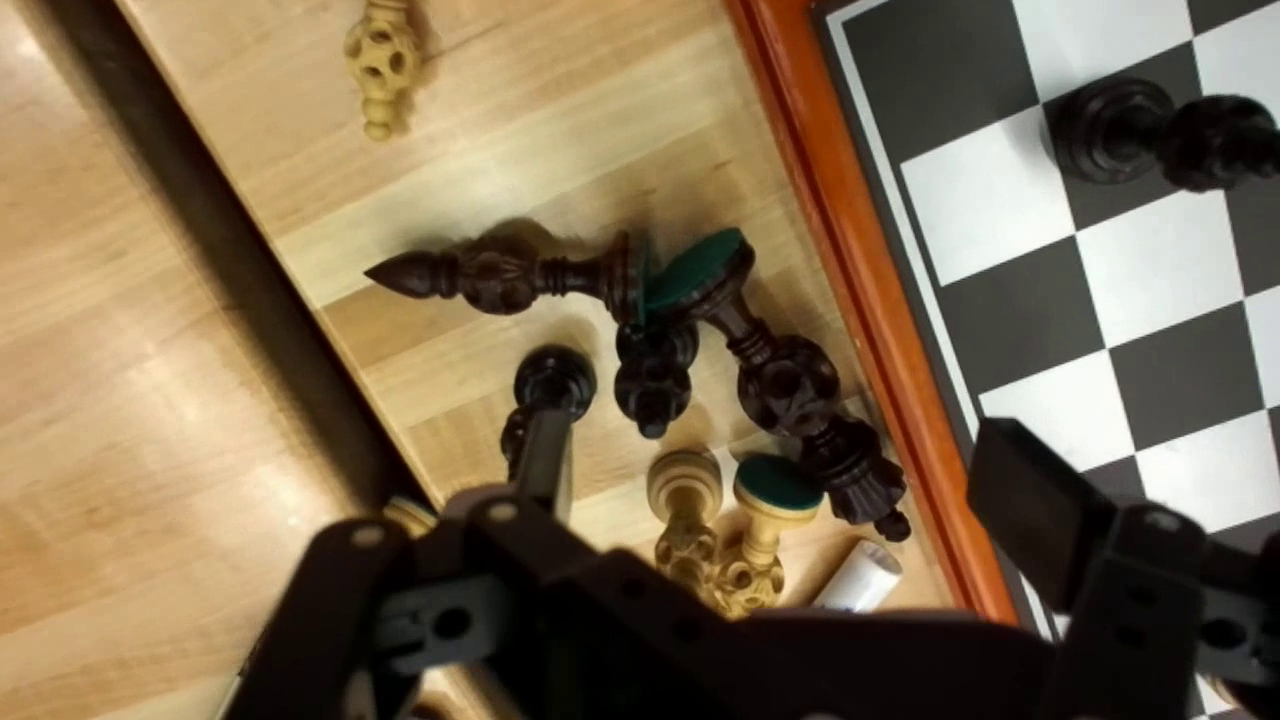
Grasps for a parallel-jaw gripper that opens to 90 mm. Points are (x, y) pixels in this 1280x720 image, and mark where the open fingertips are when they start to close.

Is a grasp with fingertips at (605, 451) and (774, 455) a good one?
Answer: No

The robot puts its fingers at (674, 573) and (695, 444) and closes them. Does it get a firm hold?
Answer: Yes

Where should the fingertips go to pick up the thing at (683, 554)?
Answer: [[640, 508], [733, 515]]

